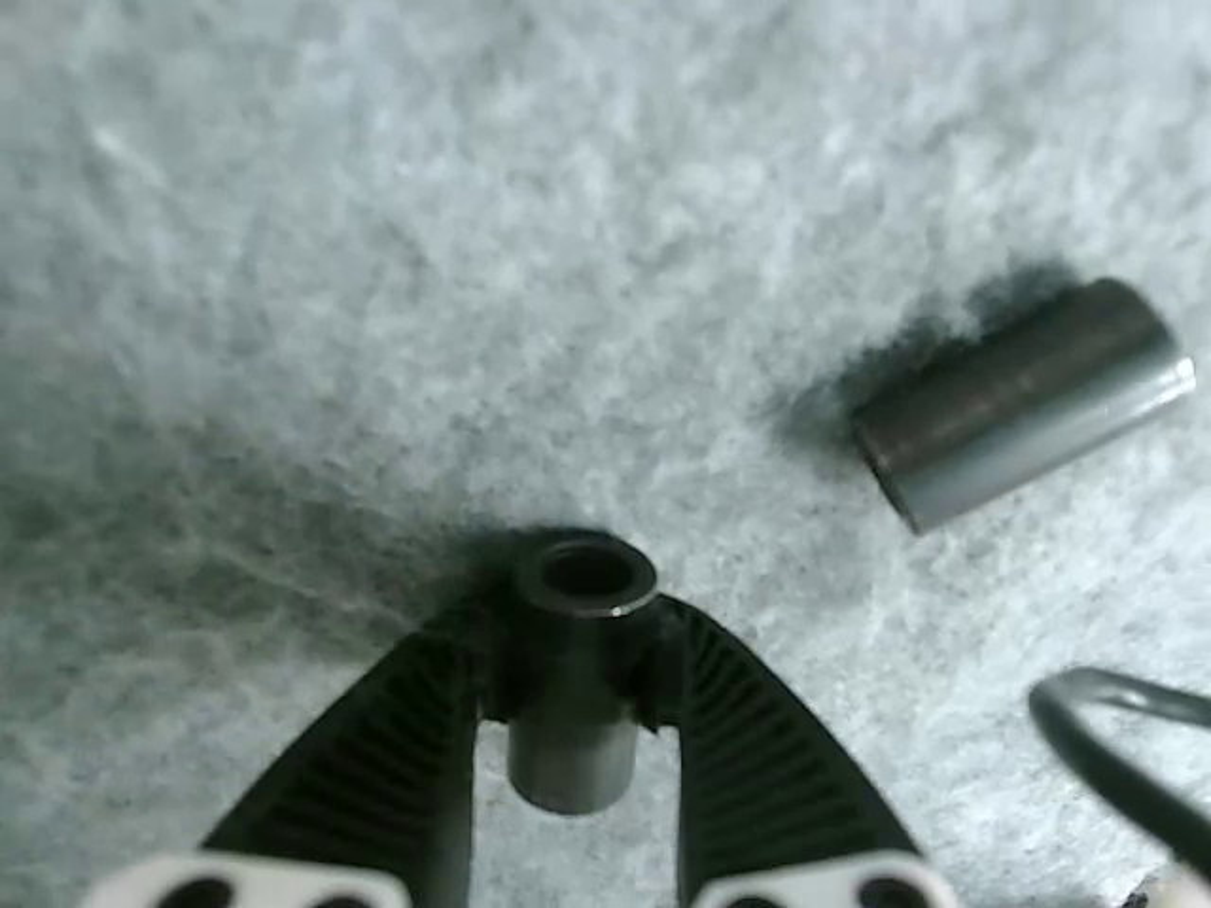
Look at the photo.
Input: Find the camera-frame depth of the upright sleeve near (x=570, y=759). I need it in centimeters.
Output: 11 centimeters
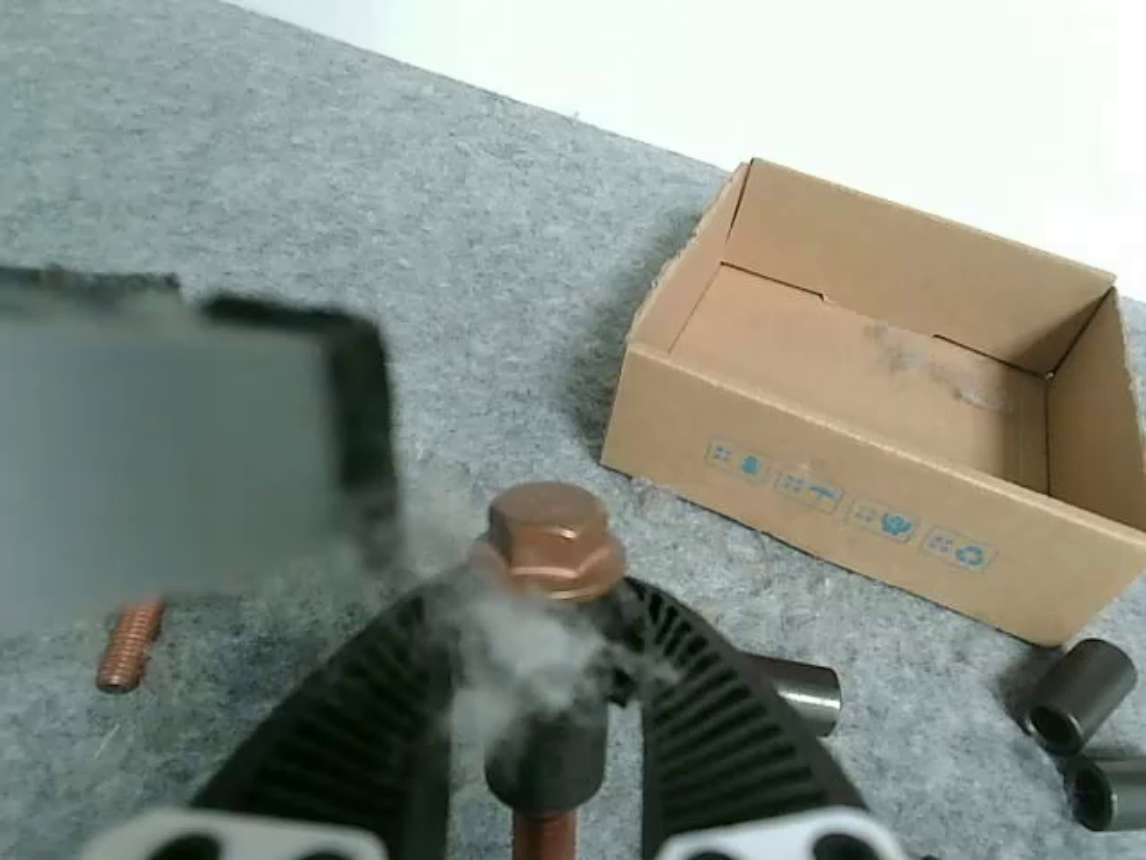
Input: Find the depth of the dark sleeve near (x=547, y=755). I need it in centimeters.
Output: 11 centimeters
